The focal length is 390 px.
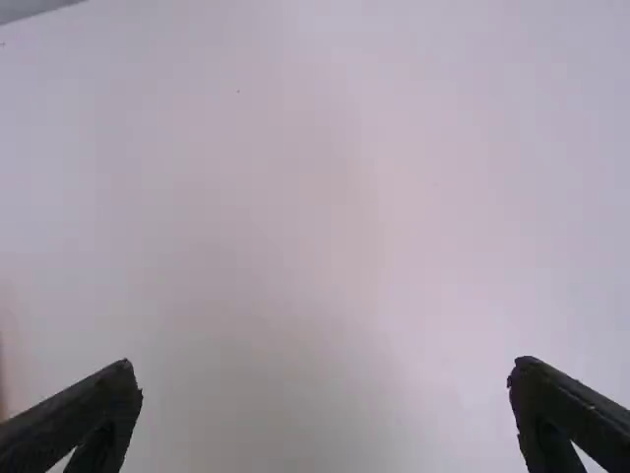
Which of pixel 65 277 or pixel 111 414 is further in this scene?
pixel 65 277

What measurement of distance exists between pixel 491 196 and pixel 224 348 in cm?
16.6

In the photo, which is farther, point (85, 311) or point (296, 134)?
point (296, 134)

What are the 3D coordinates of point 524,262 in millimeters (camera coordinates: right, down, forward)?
(107, 12, 204)

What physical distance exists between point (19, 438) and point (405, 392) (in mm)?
158

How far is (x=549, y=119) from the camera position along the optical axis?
23.0cm

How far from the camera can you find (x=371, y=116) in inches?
9.11

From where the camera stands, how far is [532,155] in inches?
8.78

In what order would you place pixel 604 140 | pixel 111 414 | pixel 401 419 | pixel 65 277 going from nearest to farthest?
pixel 111 414, pixel 401 419, pixel 65 277, pixel 604 140

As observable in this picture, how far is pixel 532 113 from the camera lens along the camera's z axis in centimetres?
23.1

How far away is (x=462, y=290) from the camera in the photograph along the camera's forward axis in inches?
7.87

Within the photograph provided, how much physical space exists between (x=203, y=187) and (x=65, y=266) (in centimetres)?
8.4

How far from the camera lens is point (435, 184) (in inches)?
8.57

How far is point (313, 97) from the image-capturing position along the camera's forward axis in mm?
236

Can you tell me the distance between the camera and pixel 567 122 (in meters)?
0.229

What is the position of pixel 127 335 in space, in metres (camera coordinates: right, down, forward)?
(-0.100, 0.048, 0.194)

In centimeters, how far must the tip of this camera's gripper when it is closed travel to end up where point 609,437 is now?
5.7

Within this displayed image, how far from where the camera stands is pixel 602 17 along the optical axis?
0.253 metres

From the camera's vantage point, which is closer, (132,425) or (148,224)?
(132,425)

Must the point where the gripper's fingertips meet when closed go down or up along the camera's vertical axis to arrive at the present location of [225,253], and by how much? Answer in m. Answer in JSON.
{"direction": "up", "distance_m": 0.027}

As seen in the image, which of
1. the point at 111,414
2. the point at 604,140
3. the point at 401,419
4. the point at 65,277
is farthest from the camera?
the point at 604,140

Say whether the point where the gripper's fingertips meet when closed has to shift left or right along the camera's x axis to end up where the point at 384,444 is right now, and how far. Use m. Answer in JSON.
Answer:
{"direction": "right", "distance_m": 0.028}

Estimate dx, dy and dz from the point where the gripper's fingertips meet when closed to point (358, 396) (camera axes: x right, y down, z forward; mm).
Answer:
(17, 41, 90)

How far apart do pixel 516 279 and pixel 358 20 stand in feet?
0.629

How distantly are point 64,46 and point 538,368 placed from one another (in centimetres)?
31.3

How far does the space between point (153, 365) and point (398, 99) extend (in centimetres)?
20.3

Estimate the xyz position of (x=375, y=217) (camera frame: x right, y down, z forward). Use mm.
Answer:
(29, -13, 212)
